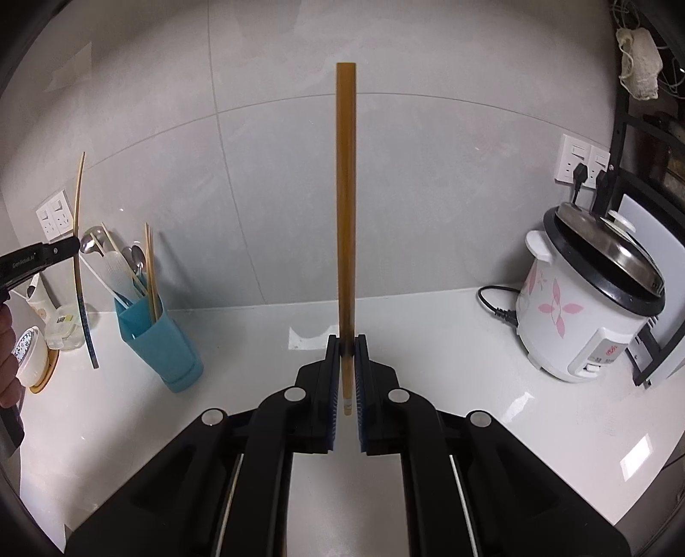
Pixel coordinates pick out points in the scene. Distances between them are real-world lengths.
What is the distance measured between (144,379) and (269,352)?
0.253 metres

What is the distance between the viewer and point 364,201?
0.361 metres

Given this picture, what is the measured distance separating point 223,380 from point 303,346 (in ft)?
0.471

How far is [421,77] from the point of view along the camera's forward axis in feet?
0.815

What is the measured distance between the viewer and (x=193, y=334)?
0.427 meters

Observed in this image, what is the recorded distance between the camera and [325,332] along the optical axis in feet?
1.406

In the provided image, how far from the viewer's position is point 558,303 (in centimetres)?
26.9

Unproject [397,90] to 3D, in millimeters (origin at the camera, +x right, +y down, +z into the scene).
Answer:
(60, -231, 261)

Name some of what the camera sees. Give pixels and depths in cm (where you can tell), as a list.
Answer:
- counter [428, 326]: 42.6 cm
- white rice cooker [591, 309]
- holder [159, 339]: 28.0 cm
- plain wooden chopstick [346, 193]
- wall socket [580, 157]

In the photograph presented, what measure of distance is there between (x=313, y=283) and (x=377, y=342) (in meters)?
0.147

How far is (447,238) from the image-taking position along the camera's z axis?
0.408m

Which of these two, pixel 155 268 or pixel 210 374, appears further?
pixel 155 268

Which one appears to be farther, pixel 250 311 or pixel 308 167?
pixel 250 311

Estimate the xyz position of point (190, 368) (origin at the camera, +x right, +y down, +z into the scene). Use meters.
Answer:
(-0.250, 0.142, 0.344)

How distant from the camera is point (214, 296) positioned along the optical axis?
45.6cm

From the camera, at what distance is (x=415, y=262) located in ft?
1.434

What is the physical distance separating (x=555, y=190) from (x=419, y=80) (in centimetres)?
31.2

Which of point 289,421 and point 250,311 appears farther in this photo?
point 250,311
